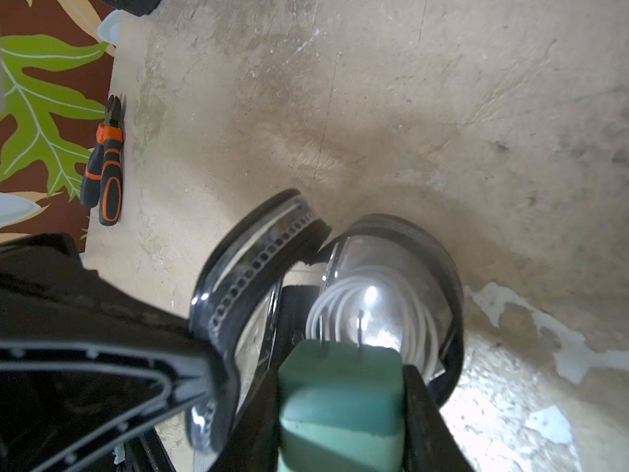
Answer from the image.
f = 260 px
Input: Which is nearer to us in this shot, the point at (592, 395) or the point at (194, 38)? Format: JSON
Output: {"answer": "point at (592, 395)"}
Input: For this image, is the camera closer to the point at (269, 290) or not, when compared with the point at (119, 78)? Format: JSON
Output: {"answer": true}
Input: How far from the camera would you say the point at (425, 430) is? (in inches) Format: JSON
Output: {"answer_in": 2.6}
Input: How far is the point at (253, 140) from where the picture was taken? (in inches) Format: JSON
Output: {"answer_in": 8.4}
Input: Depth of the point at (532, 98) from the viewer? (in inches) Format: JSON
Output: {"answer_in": 4.2}
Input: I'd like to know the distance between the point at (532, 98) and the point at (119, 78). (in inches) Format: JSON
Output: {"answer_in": 18.8}
